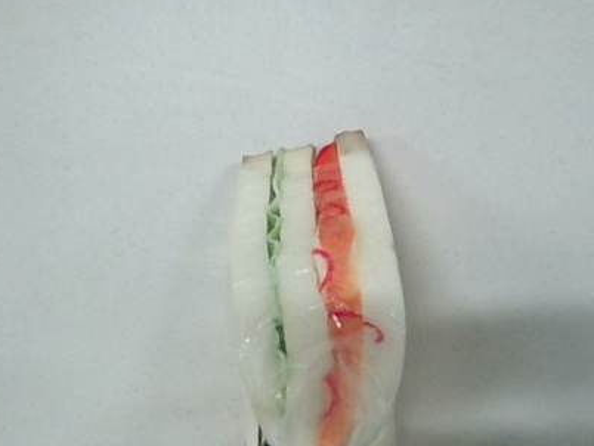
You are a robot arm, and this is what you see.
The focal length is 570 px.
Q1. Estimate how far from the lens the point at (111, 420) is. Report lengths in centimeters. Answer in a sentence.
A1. Measured from the camera, the point at (111, 420) is 23.3 centimeters away.

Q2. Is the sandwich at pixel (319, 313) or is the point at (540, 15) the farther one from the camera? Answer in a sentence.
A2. Of the sandwich at pixel (319, 313) and the point at (540, 15), the one sitting further away is the point at (540, 15).

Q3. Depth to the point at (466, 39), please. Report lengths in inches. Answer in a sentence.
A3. The point at (466, 39) appears at a camera distance of 8.4 inches.

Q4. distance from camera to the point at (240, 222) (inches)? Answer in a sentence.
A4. Along the camera's viewing axis, the point at (240, 222) is 7.0 inches out.

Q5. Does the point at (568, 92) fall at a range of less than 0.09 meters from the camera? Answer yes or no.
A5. No.

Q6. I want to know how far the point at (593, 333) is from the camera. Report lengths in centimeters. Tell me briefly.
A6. The depth of the point at (593, 333) is 20.7 centimeters.

